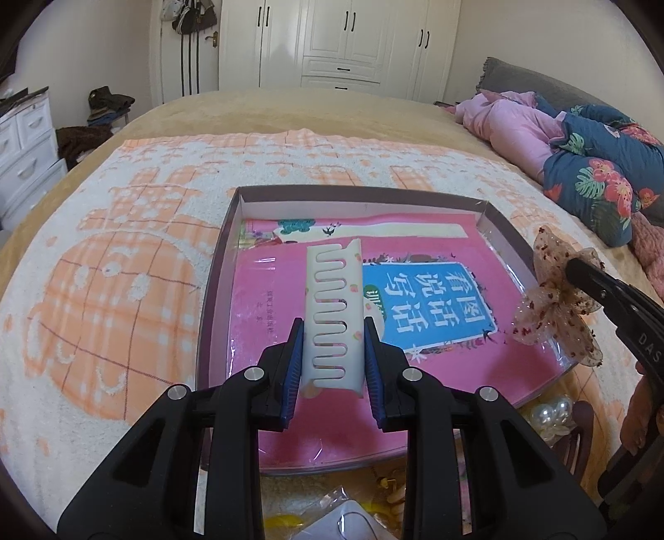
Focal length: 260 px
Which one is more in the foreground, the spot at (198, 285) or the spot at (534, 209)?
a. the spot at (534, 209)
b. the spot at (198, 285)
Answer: b
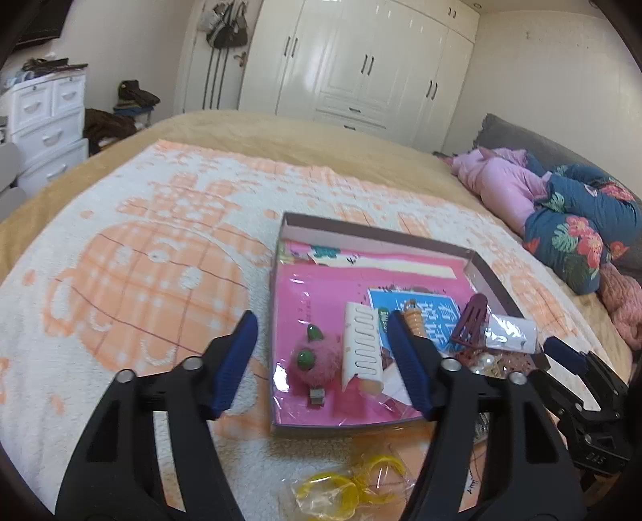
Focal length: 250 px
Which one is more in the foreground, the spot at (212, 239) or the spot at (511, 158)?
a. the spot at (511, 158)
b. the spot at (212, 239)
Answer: b
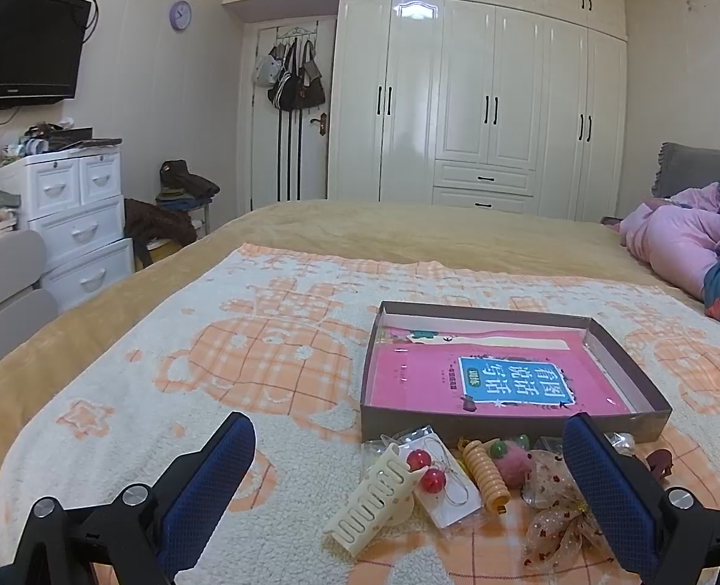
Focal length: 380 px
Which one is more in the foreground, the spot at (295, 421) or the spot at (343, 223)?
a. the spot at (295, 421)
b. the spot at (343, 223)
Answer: a
